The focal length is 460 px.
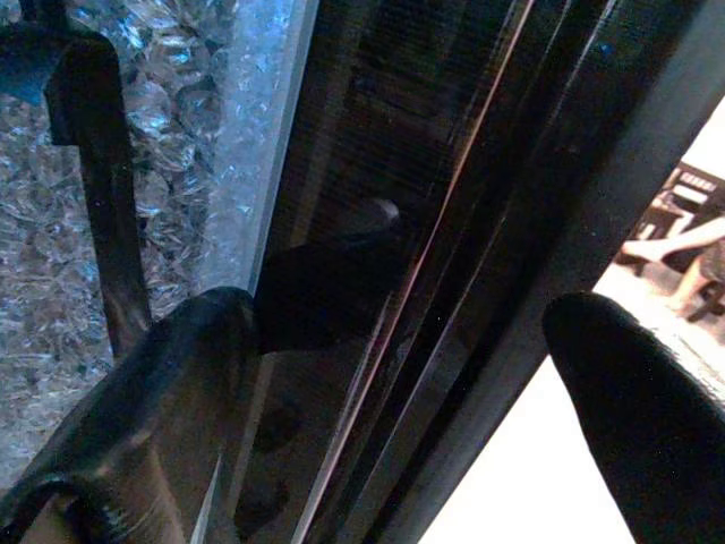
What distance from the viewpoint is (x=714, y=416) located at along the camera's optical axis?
0.059m

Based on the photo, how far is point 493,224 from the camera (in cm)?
9.1

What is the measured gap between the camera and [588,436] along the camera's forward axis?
0.081 metres

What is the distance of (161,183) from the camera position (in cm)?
9.5

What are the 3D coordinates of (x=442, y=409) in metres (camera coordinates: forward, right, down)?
(0.119, 0.021, 0.037)

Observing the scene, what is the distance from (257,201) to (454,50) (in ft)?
0.152

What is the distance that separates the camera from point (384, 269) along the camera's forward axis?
0.096m

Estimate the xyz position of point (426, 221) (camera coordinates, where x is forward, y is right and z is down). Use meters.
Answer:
(0.091, 0.013, -0.009)

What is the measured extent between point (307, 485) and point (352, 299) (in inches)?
2.87

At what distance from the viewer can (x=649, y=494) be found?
0.067m

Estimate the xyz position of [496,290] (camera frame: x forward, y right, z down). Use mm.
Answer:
(101, 30, 5)

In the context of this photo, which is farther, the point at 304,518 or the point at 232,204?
the point at 304,518

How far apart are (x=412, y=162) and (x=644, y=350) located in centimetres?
5.0

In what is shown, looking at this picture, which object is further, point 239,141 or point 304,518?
point 304,518

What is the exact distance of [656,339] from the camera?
0.074 meters

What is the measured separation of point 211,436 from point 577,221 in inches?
3.16

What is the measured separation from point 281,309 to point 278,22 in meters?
0.058

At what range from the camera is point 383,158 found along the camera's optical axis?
86 mm

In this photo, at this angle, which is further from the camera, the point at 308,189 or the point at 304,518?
the point at 304,518

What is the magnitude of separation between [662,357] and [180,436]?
0.071 metres

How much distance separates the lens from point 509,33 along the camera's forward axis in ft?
0.251
